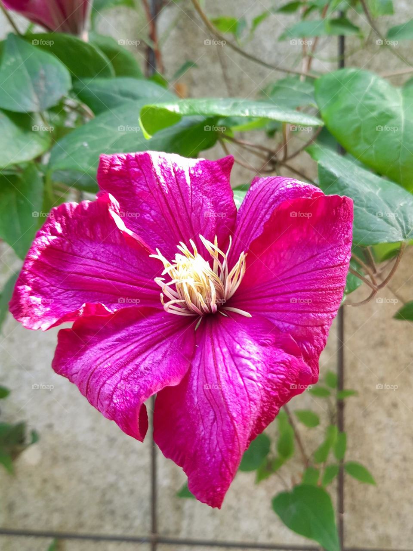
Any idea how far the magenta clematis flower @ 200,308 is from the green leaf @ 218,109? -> 81 mm
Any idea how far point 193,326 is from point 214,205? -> 49 mm
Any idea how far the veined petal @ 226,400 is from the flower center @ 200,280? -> 54 mm
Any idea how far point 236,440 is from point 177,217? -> 96 mm
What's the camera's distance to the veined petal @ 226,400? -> 237 mm
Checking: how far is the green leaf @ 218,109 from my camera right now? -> 276 mm
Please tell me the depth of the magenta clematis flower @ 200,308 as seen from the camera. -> 277 mm
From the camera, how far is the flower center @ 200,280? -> 271 mm
